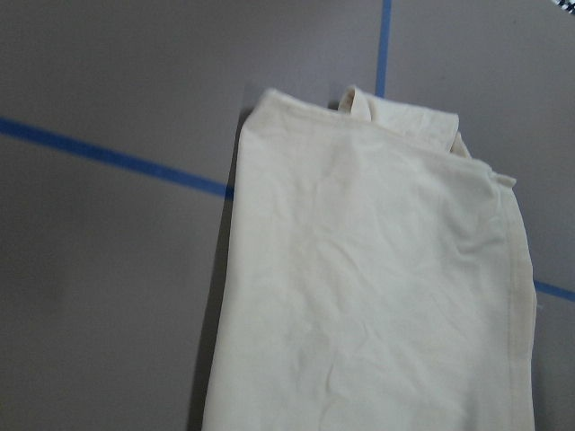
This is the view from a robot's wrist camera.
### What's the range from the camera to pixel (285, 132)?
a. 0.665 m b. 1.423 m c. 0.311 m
c

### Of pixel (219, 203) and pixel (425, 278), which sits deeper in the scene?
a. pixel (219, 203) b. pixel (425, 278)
b

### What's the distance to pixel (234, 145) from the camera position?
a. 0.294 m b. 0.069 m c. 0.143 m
a

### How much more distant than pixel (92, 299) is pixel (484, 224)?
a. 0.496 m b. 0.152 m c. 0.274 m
b

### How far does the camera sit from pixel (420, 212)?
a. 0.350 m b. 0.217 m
a

